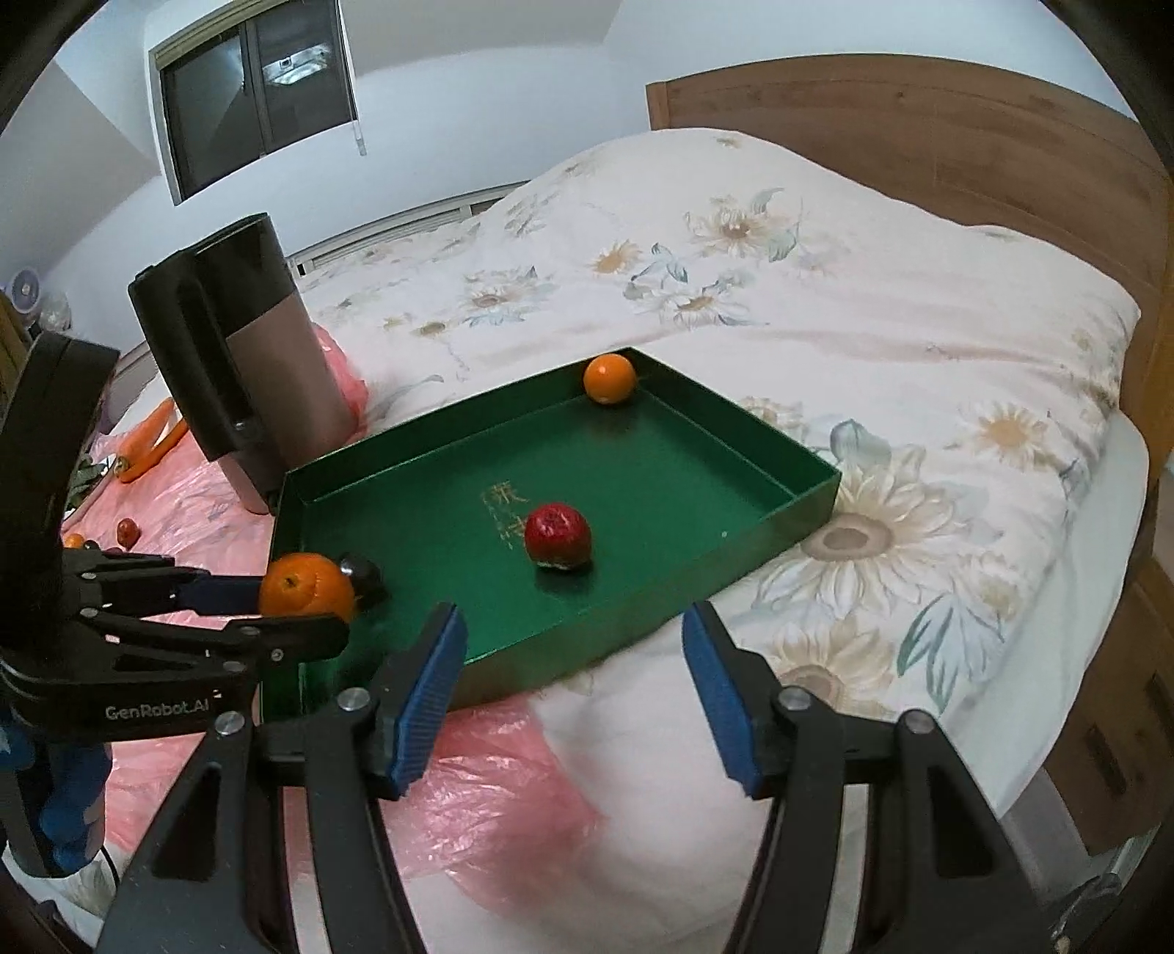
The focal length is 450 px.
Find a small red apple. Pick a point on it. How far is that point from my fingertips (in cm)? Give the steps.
Where the fingertips would meet: at (578, 617), depth ≈ 12.9 cm
Small red apple: at (556, 528), depth ≈ 21.3 cm
Ahead = object depth − fingertip depth = 21.3 − 12.9 = 8.4 cm
Right of the fingertips ≈ -1.0 cm
Down from the fingertips ≈ -2.0 cm
Distance = √(ahead² + right² + down²) = √(8.4² + (-1.0)² + (-2.0)²) = 8.7 cm
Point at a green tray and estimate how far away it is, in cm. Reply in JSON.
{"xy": [690, 492], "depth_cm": 26.1}
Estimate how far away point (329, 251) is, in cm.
159.2
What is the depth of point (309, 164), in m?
1.285
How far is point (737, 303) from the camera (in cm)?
44.8
